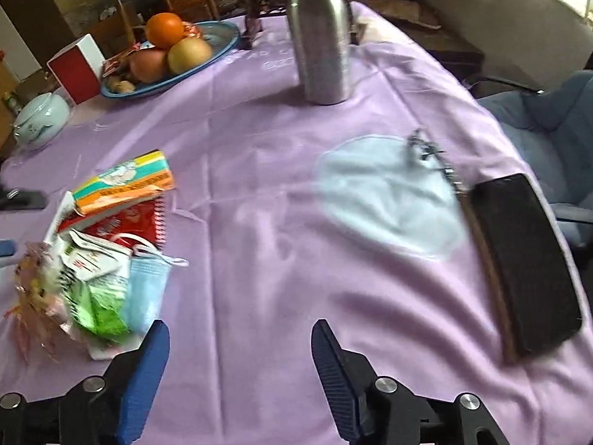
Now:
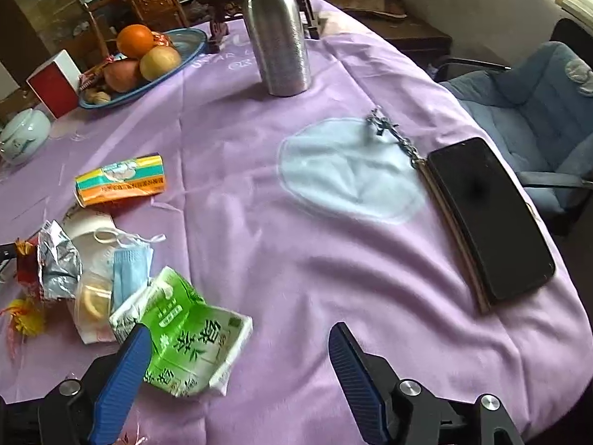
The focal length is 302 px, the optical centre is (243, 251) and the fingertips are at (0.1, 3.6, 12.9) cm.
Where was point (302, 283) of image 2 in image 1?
[335, 319]
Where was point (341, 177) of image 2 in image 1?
[382, 203]
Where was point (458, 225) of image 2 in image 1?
[495, 267]
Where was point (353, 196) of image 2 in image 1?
[394, 225]
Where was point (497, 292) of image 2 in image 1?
[527, 344]
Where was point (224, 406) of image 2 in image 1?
[240, 442]
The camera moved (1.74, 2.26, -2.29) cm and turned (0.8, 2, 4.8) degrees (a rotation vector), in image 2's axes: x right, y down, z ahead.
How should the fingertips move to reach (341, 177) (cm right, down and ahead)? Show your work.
Same point in image 1: (382, 203)
Lens distortion: too large to triangulate
Depth ≈ 28.1 cm
Right of the camera ≈ 9.7 cm
Down from the camera ≈ -7.2 cm
Offset = (right, down, depth) − fingertips = (9.7, -7.2, 28.1) − (0.1, 3.6, 12.9) = (9.6, -10.8, 15.2) cm
Between the fingers? no
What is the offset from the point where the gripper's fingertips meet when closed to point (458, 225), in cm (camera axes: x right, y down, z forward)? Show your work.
Same point in image 1: (495, 267)
Lens distortion: too large to triangulate
Depth ≈ 21.6 cm
Right of the camera ≈ 19.0 cm
Down from the camera ≈ -2.3 cm
Offset = (right, down, depth) − fingertips = (19.0, -2.3, 21.6) − (0.1, 3.6, 12.9) = (18.9, -5.9, 8.7) cm
Between the fingers? no
